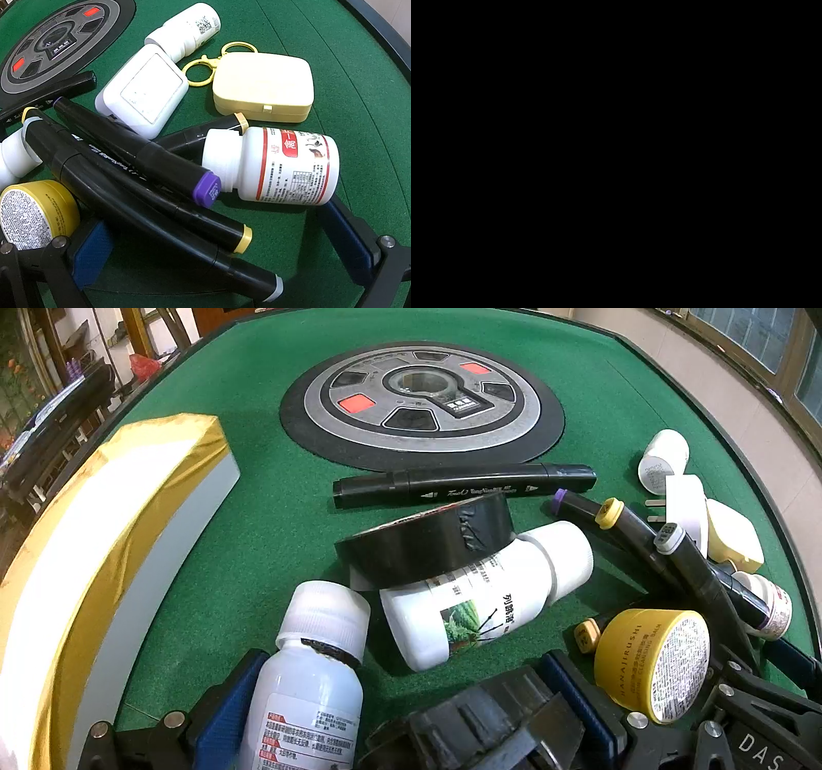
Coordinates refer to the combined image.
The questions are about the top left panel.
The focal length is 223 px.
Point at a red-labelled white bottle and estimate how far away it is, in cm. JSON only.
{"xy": [275, 166], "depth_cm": 8.7}
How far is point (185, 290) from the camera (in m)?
0.087
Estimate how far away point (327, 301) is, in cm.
8.0
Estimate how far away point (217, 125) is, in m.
0.122
